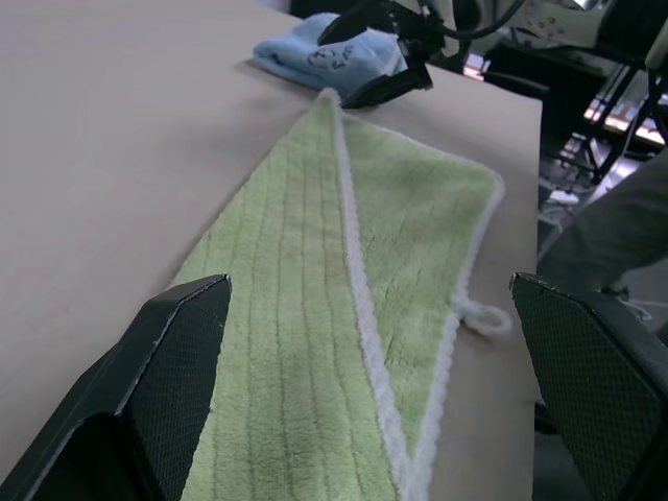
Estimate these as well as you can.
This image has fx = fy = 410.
- Quick one: depth of pixel (356, 480)? Roughly is fine. Tell me briefly.
- Roughly 14 cm from the viewpoint.
- Is distance camera to pixel (169, 386) smaller than 3 cm? Return a boolean.
- False
- How much farther off is pixel (488, 176) than pixel (523, 242)? Roughly is fine. Tell me briefly.
- Roughly 7 cm farther from the camera.
- Please tell me the depth of pixel (418, 183) as seen from the camera. Roughly is fine. Tell me briefly.
- That's 32 cm.
- I want to know how far pixel (418, 183) is from pixel (287, 454). Roughly is fine. Tell me briefly.
- About 24 cm.
- Tell me the distance from the camera to pixel (385, 470). Roughly is fine. Tell me briefly.
- 15 cm from the camera.
- does pixel (287, 454) sit further than 22 cm away from the lens
Return a boolean.
- False
